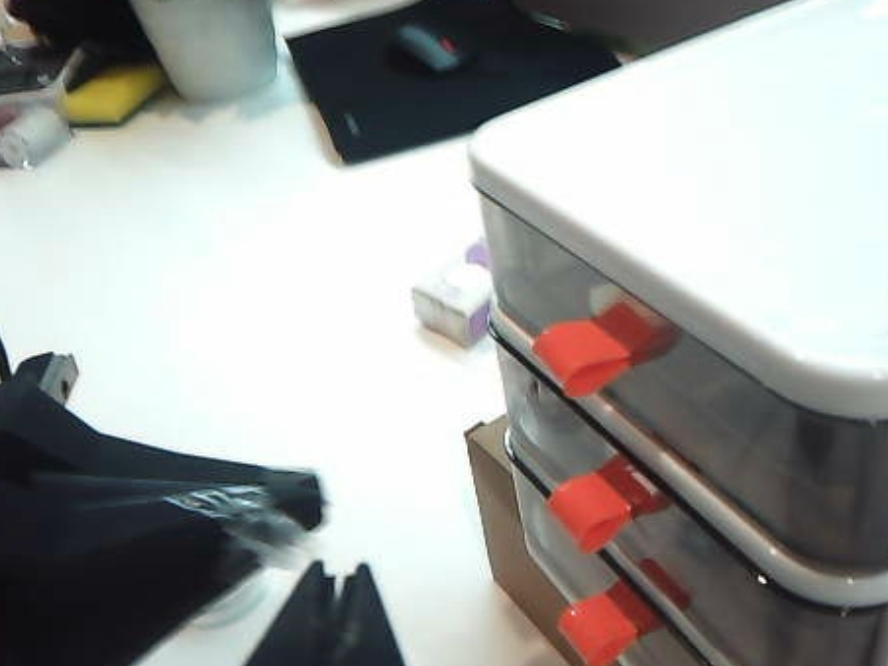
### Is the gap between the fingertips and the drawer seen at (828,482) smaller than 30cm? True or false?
true

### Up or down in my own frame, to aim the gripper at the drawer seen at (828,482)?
down

